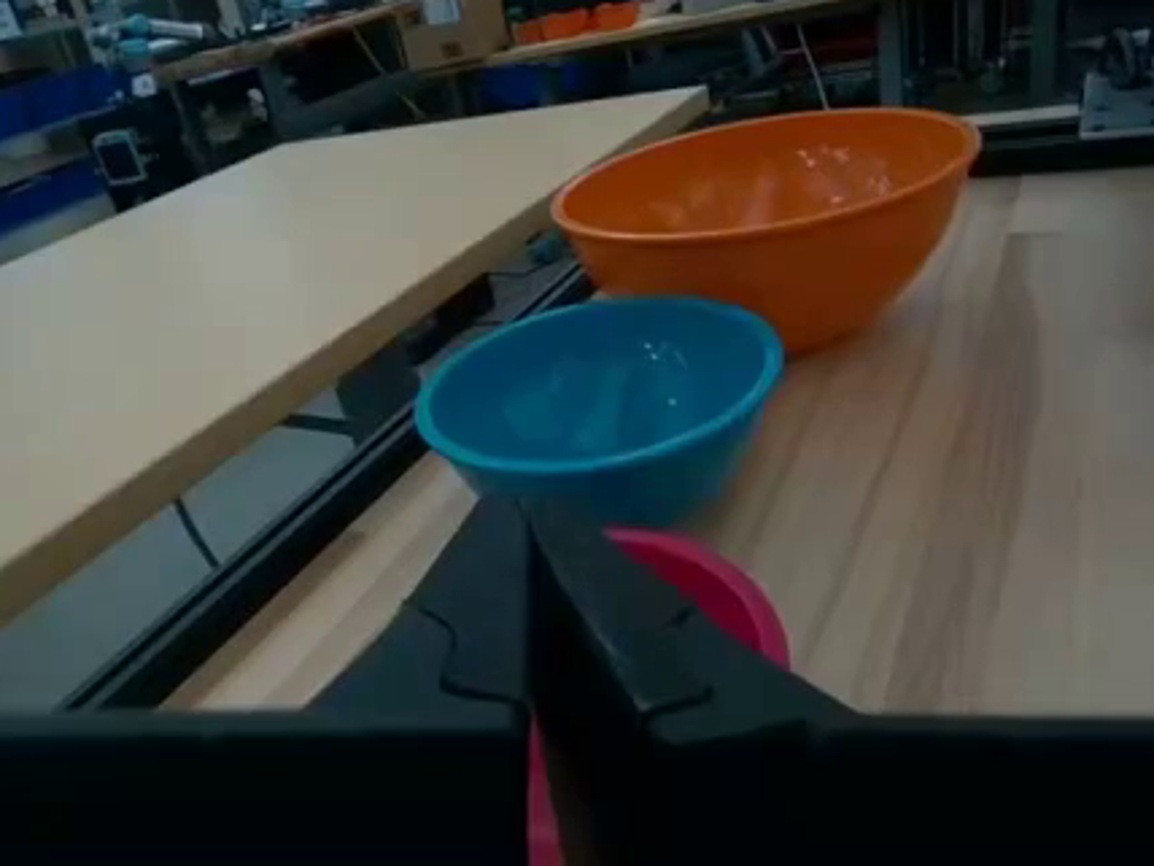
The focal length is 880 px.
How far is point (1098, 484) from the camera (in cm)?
32.5
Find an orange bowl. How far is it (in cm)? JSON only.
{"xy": [775, 190], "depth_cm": 55.2}
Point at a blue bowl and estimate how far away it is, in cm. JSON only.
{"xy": [589, 411], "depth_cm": 41.6}
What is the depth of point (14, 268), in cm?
103.9
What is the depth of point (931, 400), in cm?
40.2
